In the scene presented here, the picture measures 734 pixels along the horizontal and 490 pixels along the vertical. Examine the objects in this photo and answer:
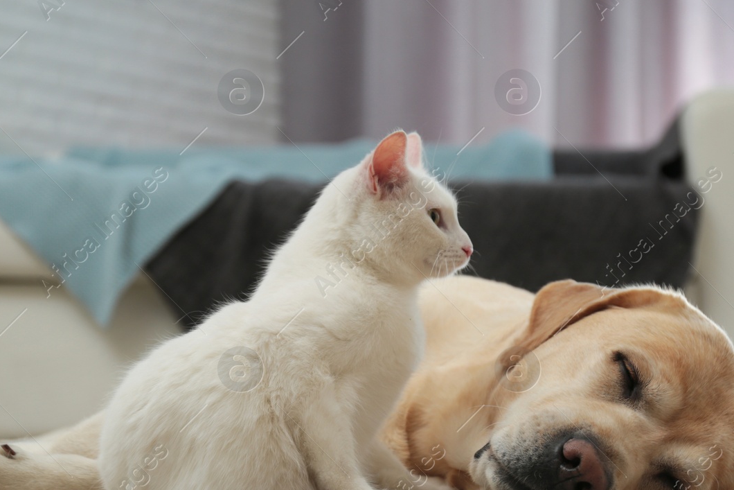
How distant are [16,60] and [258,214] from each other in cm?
255

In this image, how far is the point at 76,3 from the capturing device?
5.01 meters

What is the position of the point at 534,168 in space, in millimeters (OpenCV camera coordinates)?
(622, -285, 3435)

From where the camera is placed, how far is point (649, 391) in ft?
4.65

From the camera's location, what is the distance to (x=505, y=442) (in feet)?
4.51

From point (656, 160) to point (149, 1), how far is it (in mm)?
3376

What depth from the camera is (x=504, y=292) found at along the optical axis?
221cm

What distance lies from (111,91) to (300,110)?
1264 millimetres

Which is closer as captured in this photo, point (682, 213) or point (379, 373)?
point (379, 373)

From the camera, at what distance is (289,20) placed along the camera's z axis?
6060mm

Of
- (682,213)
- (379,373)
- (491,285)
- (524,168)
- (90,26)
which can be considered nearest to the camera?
(379,373)

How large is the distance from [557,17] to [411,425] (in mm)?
3935

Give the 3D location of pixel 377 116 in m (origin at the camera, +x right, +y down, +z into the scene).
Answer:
(0.06, -0.80, 5.80)

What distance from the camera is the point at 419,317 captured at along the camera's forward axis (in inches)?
57.0

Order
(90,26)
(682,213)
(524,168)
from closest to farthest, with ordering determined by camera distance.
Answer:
(682,213)
(524,168)
(90,26)

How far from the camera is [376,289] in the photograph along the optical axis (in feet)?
4.43

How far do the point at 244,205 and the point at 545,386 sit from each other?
5.02ft

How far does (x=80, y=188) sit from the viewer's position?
9.32 feet

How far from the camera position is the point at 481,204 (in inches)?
111

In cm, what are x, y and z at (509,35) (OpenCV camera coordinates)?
(84, -123, 544)

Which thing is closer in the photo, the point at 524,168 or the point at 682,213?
the point at 682,213

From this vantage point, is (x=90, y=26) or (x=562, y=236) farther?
(x=90, y=26)

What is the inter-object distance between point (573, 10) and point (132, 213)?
3202mm
